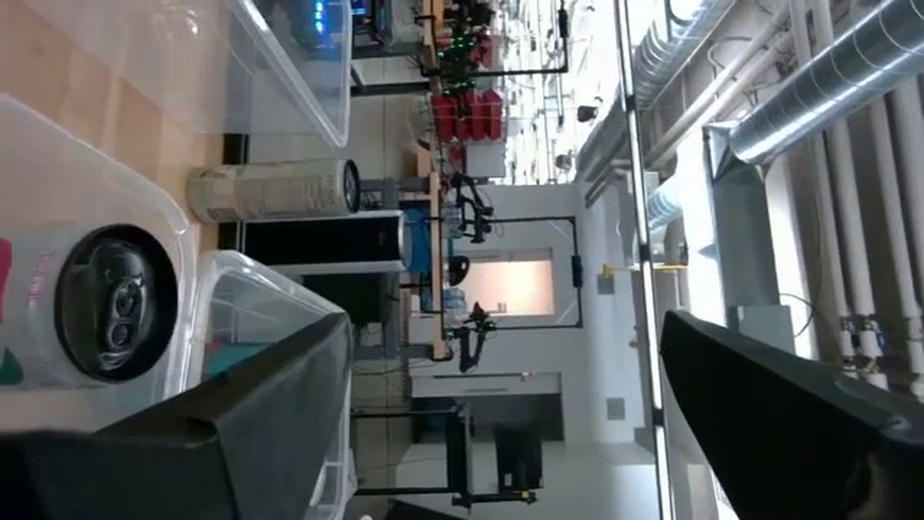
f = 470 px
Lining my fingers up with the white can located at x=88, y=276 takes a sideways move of 12.6 cm left.
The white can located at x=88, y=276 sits 14.4 cm from the camera.
